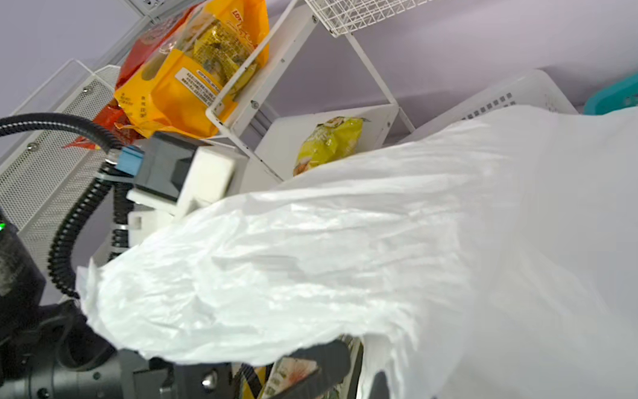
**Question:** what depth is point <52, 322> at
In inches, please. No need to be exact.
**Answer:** 10 inches

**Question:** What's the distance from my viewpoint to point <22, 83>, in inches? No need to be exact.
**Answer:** 28 inches

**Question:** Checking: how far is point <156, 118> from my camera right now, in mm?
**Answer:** 412 millimeters

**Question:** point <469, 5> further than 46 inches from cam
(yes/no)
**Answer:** no

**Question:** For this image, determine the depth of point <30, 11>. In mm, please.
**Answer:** 711 millimeters

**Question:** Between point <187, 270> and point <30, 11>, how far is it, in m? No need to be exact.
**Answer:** 0.76 meters

